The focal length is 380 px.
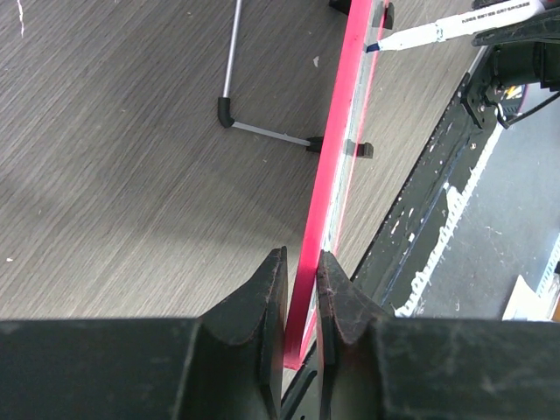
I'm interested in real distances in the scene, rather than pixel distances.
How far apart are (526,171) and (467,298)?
10.31 inches

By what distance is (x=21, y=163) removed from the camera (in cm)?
26.2

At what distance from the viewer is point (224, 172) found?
1.116ft

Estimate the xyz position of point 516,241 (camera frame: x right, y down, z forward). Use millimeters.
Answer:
(427, 56, 650)

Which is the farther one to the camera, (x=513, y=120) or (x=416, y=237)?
(x=513, y=120)

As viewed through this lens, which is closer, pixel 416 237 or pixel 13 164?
pixel 13 164

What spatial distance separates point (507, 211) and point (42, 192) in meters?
0.659

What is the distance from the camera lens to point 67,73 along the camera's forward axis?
270 millimetres

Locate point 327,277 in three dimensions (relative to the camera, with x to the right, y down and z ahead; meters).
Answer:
(0.014, 0.020, 0.110)

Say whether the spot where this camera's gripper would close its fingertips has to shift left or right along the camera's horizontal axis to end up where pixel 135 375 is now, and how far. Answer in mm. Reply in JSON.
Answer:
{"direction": "left", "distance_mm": 19}

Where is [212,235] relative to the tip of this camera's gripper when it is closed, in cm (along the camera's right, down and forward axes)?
(-6.7, 0.4, 19.2)

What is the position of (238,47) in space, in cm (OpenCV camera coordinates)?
(-3.6, -14.2, 33.4)

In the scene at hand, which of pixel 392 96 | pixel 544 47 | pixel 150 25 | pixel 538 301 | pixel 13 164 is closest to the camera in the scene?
pixel 13 164

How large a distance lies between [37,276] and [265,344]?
25.6 centimetres

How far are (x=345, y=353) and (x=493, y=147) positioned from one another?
634mm

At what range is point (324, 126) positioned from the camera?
1.289 feet

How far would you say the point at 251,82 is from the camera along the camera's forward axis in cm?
34.4

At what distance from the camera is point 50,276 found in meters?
0.278

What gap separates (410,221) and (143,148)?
1.114ft

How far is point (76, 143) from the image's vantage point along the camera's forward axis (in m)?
0.277

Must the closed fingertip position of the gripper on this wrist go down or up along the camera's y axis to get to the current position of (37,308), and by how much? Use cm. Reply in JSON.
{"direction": "down", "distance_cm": 5.1}

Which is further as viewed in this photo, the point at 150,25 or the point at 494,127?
the point at 494,127

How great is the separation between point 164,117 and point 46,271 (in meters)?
0.141

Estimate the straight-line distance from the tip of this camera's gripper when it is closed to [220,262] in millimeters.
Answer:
209

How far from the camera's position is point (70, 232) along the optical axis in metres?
0.282

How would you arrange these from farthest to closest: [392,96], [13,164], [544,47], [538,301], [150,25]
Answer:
[538,301] → [544,47] → [392,96] → [150,25] → [13,164]

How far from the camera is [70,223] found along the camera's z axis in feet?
0.922
